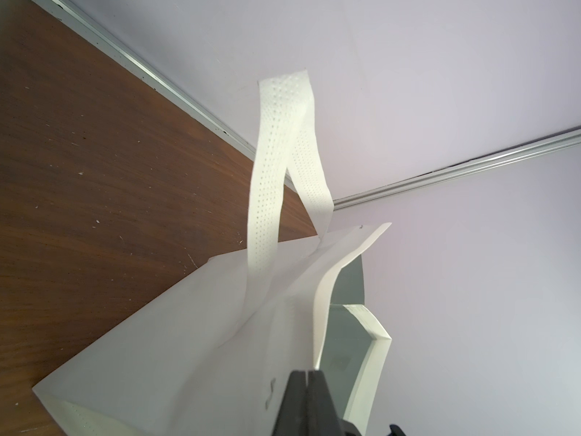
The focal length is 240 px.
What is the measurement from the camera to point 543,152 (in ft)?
2.000

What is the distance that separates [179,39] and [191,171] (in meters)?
0.177

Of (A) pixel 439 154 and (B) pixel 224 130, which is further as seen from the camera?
(A) pixel 439 154

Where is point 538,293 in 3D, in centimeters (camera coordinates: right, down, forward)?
(60.1, 17.0, 54.4)

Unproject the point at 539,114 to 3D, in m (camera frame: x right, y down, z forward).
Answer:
(0.567, -0.221, 0.531)

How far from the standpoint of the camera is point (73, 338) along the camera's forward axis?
0.256m

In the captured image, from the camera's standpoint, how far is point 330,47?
394 millimetres

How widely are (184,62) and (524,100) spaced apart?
0.665 metres

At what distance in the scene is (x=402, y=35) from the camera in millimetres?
377

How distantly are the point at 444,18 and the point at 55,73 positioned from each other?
50.8 cm

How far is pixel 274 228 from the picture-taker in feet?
0.439

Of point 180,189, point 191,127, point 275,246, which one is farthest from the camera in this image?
point 191,127

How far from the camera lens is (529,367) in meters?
0.518

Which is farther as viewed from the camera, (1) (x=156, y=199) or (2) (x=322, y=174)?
(1) (x=156, y=199)

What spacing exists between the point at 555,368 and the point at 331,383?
1.981ft

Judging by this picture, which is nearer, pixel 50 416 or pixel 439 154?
pixel 50 416

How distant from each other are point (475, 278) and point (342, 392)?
55.2cm

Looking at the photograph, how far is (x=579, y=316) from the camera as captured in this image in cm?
49.8

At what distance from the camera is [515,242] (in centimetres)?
59.4

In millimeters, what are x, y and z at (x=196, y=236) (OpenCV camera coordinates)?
(-154, 31, 413)

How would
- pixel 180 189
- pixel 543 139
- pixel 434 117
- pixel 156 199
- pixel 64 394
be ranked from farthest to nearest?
1. pixel 543 139
2. pixel 434 117
3. pixel 180 189
4. pixel 156 199
5. pixel 64 394

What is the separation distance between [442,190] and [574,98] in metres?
0.311

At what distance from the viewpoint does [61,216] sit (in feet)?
0.899
